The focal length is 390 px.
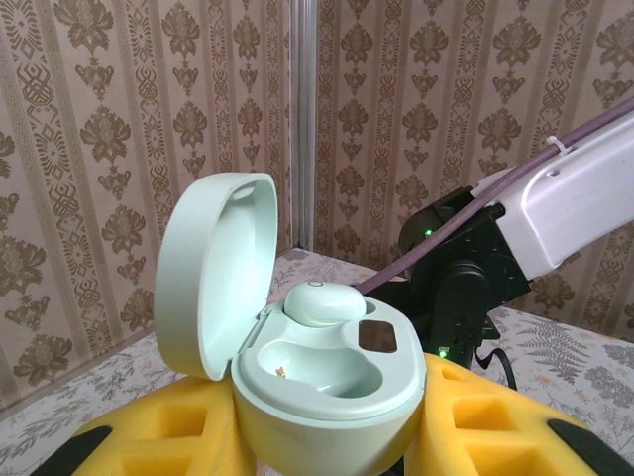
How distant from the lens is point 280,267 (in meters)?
0.80

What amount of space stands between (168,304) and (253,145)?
72.2 cm

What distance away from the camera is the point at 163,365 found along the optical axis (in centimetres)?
52.7

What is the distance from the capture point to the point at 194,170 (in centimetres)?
64.7

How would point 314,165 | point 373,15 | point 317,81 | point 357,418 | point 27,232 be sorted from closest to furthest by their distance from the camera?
1. point 357,418
2. point 27,232
3. point 373,15
4. point 317,81
5. point 314,165

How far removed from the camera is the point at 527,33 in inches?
23.33

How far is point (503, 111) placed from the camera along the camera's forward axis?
0.64 m

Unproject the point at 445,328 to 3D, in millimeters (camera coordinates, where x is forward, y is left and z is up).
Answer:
(233, -76, -55)

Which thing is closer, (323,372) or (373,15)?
(323,372)

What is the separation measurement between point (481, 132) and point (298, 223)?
17.58 inches

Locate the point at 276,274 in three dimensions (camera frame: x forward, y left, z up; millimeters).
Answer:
(776, 87, -71)

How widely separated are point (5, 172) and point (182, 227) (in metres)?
0.49

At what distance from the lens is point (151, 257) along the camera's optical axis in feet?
2.00

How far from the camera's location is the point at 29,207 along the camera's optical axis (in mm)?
452

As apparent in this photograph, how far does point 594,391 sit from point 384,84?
1.953 ft

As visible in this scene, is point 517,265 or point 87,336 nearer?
point 517,265

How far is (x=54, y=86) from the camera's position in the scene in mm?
447
